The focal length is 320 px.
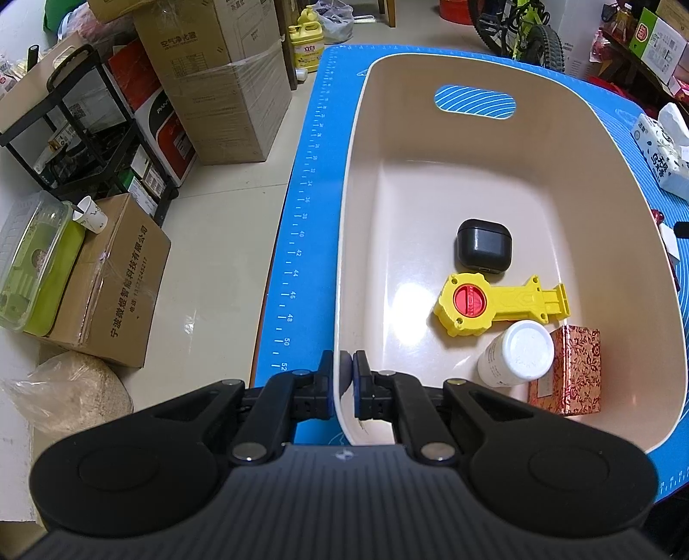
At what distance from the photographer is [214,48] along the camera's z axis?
592 millimetres

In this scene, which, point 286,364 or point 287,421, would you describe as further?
point 286,364

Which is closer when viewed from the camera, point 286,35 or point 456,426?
point 456,426

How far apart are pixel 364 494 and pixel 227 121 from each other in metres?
1.000

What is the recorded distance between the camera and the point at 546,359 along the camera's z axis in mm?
165

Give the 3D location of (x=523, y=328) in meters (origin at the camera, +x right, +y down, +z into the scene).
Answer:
(0.110, 0.029, 0.176)

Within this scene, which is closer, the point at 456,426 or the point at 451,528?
the point at 451,528

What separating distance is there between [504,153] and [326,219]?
20.3cm

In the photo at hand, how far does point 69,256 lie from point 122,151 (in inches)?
12.05

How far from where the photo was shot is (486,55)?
43.9 cm

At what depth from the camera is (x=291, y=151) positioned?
998 millimetres

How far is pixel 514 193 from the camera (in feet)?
0.971

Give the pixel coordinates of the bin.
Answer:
(358, 180)

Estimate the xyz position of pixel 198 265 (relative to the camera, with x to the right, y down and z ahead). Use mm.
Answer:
(-413, -47, 833)

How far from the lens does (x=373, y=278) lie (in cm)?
25.4

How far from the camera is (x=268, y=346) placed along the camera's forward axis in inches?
9.67

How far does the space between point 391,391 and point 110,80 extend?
3.068 ft

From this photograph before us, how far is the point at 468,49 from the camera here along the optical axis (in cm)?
130.7
